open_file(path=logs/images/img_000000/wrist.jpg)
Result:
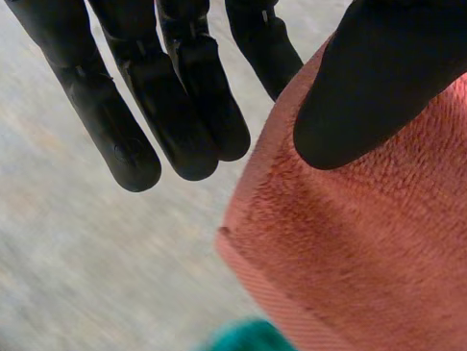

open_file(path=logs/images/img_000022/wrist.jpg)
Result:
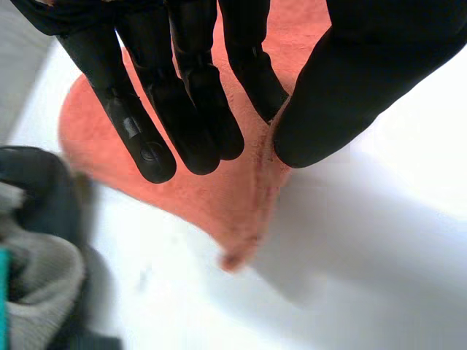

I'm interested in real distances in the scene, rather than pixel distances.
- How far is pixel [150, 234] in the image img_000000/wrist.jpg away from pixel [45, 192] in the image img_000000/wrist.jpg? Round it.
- 16cm
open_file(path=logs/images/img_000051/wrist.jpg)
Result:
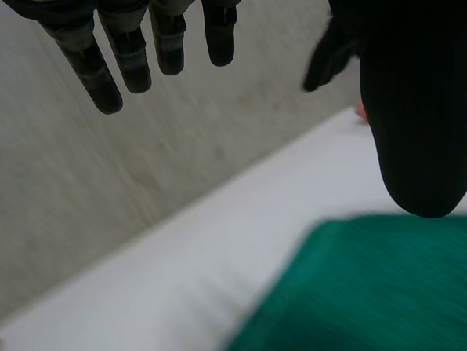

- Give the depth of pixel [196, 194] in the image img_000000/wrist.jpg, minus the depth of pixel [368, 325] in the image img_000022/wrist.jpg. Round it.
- 40cm
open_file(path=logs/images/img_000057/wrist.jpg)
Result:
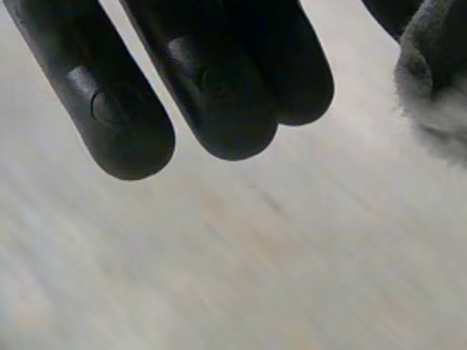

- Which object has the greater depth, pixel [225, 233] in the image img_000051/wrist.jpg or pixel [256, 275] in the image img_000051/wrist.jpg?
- pixel [225, 233] in the image img_000051/wrist.jpg
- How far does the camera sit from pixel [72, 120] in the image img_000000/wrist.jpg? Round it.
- 55cm
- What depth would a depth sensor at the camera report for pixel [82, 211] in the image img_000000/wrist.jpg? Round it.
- 55cm
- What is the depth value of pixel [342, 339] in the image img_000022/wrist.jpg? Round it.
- 19cm
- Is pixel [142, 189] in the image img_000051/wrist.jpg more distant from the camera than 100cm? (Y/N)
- N
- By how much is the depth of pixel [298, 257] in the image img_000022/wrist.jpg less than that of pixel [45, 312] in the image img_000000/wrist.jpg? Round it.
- 32cm
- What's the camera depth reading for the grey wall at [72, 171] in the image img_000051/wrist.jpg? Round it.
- 59cm
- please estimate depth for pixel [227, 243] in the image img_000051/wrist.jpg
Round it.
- 43cm
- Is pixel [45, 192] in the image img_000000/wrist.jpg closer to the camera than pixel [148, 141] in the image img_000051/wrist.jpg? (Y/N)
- Y
